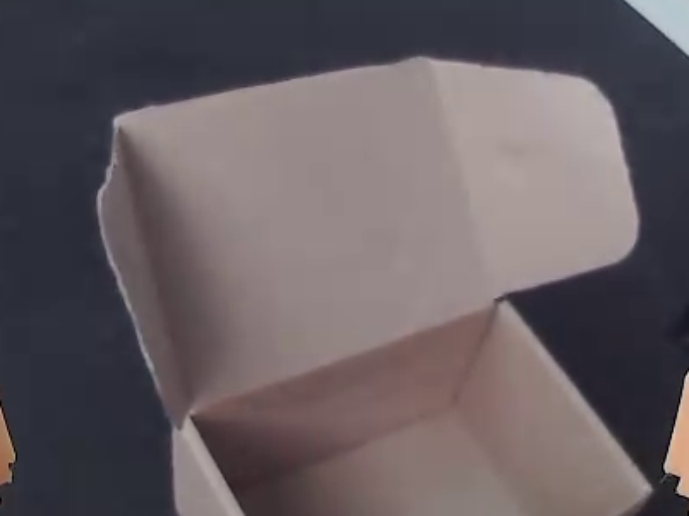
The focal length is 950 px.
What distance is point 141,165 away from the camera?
1.270 feet

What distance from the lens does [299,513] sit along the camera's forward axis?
459 mm

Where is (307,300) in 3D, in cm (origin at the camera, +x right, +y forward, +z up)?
(-1.6, 41.9, -1.9)

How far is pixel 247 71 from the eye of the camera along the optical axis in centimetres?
71.6

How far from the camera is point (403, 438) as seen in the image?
0.503 meters

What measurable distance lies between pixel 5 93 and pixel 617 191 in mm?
453

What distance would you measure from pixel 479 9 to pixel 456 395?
1.499 feet

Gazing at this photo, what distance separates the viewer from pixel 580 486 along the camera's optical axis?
1.436 ft

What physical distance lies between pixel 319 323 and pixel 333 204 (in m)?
0.054

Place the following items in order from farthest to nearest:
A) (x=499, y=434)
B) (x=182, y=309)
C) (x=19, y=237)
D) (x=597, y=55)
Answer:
(x=597, y=55) → (x=19, y=237) → (x=499, y=434) → (x=182, y=309)

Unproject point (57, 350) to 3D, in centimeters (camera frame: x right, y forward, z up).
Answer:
(-15.9, 50.4, -5.2)

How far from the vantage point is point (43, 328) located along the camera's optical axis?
1.681 feet

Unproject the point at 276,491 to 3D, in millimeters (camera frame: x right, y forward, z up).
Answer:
(-34, 467, -118)

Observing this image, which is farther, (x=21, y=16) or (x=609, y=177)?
(x=21, y=16)

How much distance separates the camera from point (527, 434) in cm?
46.6

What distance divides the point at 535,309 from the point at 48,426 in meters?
0.307

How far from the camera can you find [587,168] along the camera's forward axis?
41.4 centimetres

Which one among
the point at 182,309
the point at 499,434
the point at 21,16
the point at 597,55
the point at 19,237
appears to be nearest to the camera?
the point at 182,309

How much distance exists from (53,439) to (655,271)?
16.36 inches

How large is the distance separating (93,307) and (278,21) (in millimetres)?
342

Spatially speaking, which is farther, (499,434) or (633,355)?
(633,355)

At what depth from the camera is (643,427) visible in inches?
21.16

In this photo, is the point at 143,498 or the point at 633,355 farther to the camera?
the point at 633,355
